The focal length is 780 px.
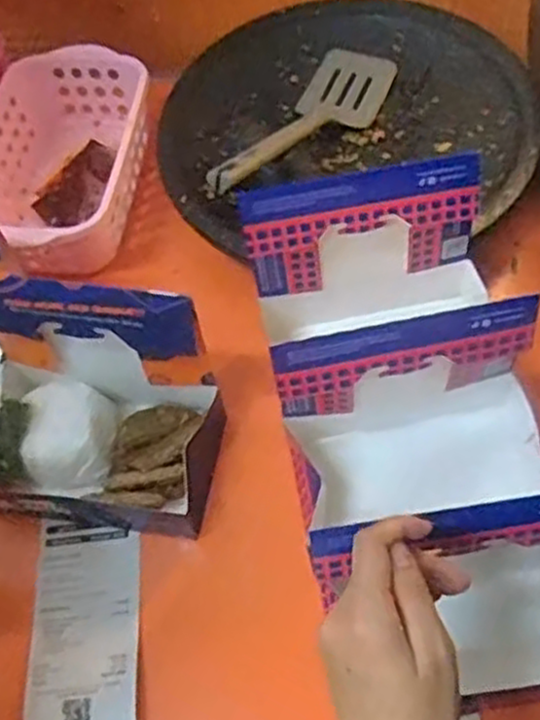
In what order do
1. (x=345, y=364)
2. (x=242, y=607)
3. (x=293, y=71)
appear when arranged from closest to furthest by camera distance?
(x=345, y=364), (x=242, y=607), (x=293, y=71)

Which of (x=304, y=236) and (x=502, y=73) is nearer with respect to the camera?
(x=304, y=236)

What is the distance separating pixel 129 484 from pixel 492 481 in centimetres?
27.6

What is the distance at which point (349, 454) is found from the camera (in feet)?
2.046

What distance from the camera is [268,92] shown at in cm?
80.0

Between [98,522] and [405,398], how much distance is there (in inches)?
10.52

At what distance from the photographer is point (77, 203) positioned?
0.758 meters

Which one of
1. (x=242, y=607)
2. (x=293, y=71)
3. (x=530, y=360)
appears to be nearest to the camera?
(x=242, y=607)

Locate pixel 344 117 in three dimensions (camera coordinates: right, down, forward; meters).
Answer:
(0.074, -0.237, 0.775)

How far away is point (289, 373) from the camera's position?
510 mm

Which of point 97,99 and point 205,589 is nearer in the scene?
point 205,589

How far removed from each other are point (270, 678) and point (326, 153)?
472 mm

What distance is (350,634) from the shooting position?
0.358 meters

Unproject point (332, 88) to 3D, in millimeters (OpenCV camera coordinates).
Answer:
(63, -273, 798)

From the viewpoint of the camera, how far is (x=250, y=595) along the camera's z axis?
578 mm

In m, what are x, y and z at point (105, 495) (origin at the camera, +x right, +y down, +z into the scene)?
(-0.127, 0.105, 0.598)

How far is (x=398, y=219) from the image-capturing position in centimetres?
58.4

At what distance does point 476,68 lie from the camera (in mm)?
745

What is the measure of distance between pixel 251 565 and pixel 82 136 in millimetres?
508

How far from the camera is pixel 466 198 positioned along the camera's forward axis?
57.2 cm

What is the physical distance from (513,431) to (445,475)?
6.3 centimetres

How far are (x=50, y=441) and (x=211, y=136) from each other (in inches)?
13.84

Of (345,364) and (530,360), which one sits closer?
(345,364)
